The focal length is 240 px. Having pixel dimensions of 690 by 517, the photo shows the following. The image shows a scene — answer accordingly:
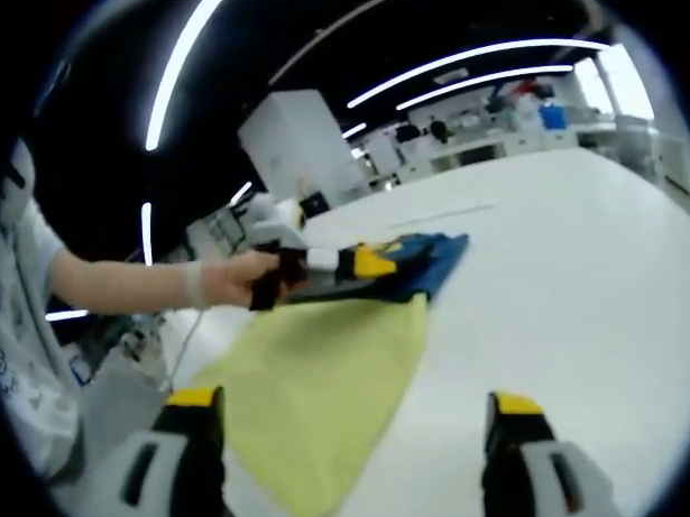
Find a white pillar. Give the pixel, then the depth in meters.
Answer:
(296, 138), 2.727 meters

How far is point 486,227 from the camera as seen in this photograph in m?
0.338

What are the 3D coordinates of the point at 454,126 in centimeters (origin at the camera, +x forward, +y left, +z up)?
(460.3, -260.5, 329.2)

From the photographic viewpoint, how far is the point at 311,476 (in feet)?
0.379

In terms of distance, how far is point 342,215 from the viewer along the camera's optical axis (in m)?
1.080

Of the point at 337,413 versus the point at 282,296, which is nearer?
the point at 337,413

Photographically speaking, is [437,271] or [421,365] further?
[437,271]

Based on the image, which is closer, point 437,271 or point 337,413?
point 337,413

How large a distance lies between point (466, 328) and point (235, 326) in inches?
18.28

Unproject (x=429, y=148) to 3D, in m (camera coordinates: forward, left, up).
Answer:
(2.249, -0.898, 1.219)

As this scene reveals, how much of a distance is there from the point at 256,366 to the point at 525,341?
0.318m

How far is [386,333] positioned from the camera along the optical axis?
0.231 m

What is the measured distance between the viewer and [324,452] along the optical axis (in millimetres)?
133

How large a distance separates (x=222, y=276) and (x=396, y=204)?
2.120 feet

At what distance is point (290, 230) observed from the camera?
0.900 ft

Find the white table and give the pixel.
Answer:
(564,284)

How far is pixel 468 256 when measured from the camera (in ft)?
0.956

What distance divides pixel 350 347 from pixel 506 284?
0.598ft

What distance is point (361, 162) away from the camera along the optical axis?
2.688 metres
